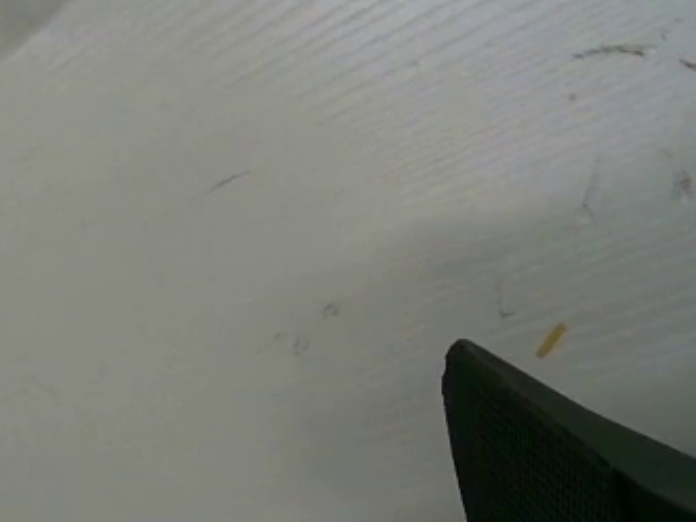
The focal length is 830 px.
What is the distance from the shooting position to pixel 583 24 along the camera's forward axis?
210mm

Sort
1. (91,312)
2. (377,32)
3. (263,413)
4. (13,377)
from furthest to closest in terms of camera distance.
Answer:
(13,377)
(91,312)
(263,413)
(377,32)

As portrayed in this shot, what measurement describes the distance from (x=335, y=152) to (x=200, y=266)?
0.196 feet

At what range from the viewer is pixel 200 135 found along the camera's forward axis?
0.842 ft

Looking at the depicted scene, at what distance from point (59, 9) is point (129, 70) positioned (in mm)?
36

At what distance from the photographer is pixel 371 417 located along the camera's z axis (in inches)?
9.78

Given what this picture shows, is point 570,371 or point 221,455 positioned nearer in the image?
point 570,371

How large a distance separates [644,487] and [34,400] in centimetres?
26.4

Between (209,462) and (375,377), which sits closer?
(375,377)

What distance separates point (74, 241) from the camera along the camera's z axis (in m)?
0.28

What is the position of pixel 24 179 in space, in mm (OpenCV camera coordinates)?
(-118, -30, 289)

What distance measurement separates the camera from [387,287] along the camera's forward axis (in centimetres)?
24.0

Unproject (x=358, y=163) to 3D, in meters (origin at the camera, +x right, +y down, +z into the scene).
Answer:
(0.002, -0.028, 0.238)

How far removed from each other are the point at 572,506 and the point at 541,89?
0.459ft

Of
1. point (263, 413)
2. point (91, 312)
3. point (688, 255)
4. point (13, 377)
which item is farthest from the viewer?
point (13, 377)

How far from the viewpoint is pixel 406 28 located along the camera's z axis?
0.744 feet

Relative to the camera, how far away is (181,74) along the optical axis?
25.6cm

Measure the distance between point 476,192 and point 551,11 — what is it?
4.9cm

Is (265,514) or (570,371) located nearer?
(570,371)

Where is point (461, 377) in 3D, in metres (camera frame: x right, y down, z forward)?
(0.019, 0.020, 0.145)

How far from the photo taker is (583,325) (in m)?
0.22

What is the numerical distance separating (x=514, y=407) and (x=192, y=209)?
16.6cm

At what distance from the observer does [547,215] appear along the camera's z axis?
0.22 meters
